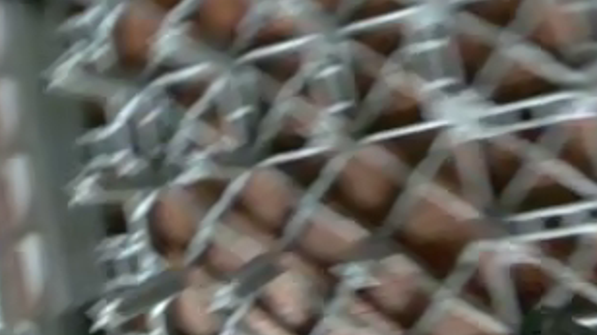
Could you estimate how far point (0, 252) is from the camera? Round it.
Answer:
28 cm
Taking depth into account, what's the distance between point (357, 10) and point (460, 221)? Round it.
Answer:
12 cm
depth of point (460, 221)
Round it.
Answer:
32 cm
